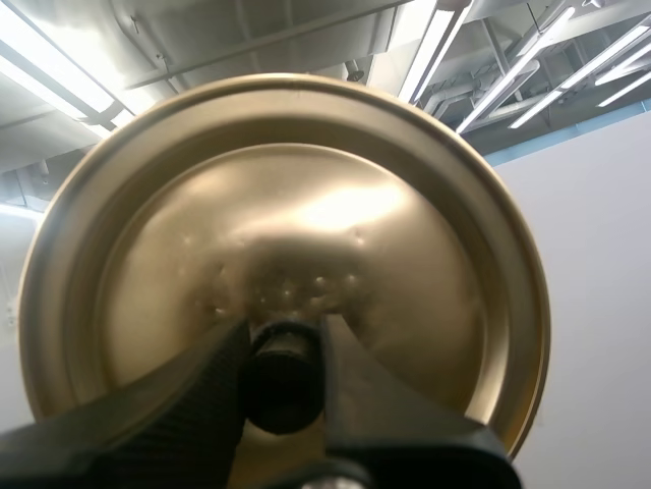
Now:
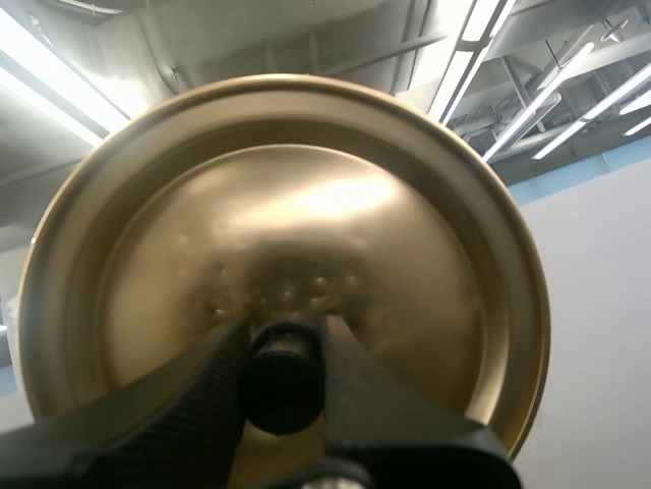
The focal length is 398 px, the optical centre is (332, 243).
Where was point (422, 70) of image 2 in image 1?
[401, 30]
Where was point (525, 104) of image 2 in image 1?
[504, 71]
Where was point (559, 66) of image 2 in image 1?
[540, 32]
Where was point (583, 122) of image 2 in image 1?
[559, 92]
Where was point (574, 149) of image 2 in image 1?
[549, 119]
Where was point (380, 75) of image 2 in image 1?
[359, 34]
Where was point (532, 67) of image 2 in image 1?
[512, 33]
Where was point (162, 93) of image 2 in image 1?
[121, 44]
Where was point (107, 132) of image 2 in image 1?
[62, 87]
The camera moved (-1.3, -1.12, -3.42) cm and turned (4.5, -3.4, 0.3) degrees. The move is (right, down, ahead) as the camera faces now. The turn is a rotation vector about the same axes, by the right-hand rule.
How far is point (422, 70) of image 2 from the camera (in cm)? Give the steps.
Match in image 1: (401, 30)
Lens distortion: small
With the camera's turn undone = (401, 30) rotated by (-4.5, 3.4, -0.3) degrees = (422, 66)
Parallax in y = 66 - 70 = -4 px, too small to triangulate
Depth by eye ≈ 265.0 cm
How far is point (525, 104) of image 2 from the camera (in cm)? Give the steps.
Match in image 1: (504, 71)
Lens distortion: small
With the camera's turn undone = (504, 71) rotated by (-4.5, 3.4, -0.3) degrees = (526, 102)
Parallax in y = 102 - 104 = -2 px, too small to triangulate
Depth by eye ≈ 437.4 cm
